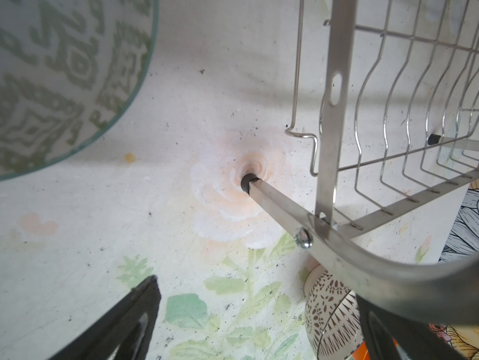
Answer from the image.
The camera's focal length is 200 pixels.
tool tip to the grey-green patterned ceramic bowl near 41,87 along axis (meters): 0.038
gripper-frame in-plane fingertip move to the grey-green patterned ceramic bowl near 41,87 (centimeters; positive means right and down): [-9.7, -7.9]
